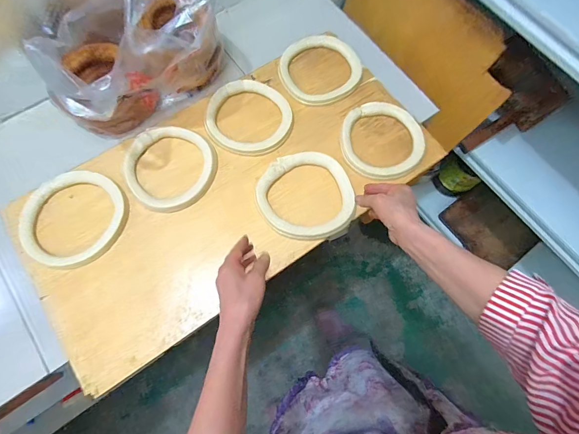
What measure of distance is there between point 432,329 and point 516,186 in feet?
2.058

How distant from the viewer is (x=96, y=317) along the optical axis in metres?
0.578

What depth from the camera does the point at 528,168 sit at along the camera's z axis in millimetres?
1068

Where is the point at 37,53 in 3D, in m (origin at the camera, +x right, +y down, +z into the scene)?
(-0.409, -0.265, 0.540)

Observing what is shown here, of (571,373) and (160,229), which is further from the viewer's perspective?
(160,229)

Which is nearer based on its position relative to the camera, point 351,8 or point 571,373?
point 571,373

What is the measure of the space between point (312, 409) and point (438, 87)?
0.970 meters

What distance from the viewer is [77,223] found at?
626 mm

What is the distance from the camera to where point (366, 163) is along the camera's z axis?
672mm

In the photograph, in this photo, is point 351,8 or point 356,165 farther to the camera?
point 351,8

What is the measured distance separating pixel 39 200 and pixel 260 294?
52.4 cm

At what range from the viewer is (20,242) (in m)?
0.605

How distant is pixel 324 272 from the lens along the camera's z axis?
4.443 feet

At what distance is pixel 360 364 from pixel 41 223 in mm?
659

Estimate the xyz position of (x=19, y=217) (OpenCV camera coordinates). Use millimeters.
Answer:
(-506, 2, 618)

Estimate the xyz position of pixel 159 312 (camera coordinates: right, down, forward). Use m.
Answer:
(-0.234, 0.172, 0.588)

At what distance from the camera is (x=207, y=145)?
0.687 meters

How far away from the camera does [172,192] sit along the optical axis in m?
0.646

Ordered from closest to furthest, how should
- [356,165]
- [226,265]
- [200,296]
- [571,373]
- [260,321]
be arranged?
[571,373] < [226,265] < [200,296] < [356,165] < [260,321]

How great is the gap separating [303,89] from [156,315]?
553 millimetres

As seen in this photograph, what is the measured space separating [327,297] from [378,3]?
103.8 cm

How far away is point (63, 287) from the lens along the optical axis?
0.577m

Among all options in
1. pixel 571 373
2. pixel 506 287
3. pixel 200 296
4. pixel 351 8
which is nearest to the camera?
pixel 571 373
